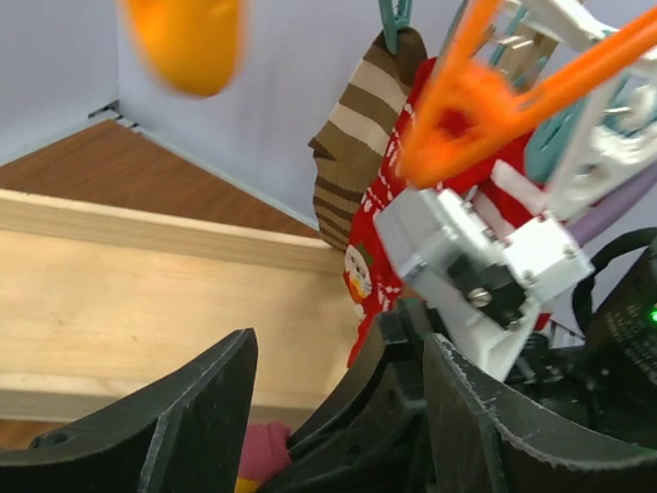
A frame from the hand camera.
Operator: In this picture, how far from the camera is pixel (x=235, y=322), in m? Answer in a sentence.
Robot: The distance from the camera to pixel (x=235, y=322) is 0.567 meters.
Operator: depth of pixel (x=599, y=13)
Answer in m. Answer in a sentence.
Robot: Seen from the camera, pixel (x=599, y=13) lies at a depth of 0.483 meters.
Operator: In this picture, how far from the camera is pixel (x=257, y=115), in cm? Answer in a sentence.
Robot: Looking through the camera, pixel (x=257, y=115) is about 73.9 centimeters away.
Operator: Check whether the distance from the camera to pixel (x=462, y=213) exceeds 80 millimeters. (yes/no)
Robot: Yes
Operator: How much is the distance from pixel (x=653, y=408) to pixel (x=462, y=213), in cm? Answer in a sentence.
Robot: The distance of pixel (x=653, y=408) from pixel (x=462, y=213) is about 11.2 centimeters.
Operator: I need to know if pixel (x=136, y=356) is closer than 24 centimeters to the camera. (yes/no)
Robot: No
